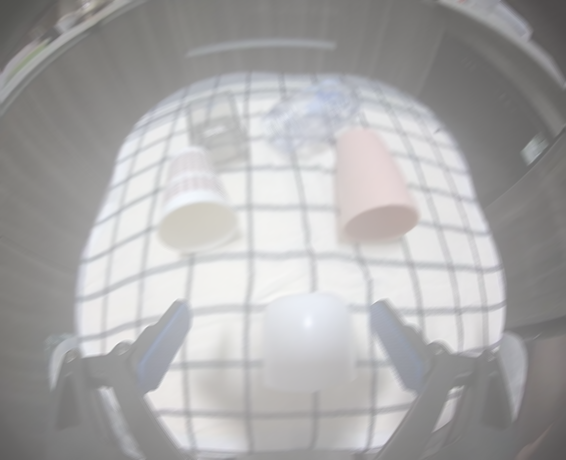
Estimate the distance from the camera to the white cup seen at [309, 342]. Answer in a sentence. The depth at the white cup seen at [309, 342] is 12.3 centimeters.
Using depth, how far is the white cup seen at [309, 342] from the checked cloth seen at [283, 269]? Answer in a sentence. The distance separating the white cup seen at [309, 342] and the checked cloth seen at [283, 269] is roughly 8.9 centimeters.
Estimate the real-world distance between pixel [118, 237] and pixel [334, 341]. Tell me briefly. Straight-line distance, pixel [118, 237] to pixel [334, 341]: 26.3 centimeters.
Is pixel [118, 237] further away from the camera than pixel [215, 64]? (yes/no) No
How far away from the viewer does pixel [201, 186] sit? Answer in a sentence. The camera sees pixel [201, 186] at a depth of 16.6 centimeters.
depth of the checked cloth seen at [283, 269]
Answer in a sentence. The range from the camera to the checked cloth seen at [283, 269] is 20.4 centimeters.
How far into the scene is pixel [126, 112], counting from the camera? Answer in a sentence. The depth at pixel [126, 112] is 74.6 centimeters.
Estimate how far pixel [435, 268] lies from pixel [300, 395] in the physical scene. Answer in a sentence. Taking depth into account, pixel [300, 395] and pixel [435, 268] are 19.4 centimeters apart.
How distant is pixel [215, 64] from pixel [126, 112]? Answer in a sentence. The distance from pixel [126, 112] to pixel [215, 64] is 52.3 centimeters.
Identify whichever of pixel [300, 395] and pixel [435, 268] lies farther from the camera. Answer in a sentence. Between pixel [300, 395] and pixel [435, 268], the object deeper in the scene is pixel [435, 268].
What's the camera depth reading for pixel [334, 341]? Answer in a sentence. Seen from the camera, pixel [334, 341] lies at a depth of 12.6 centimeters.
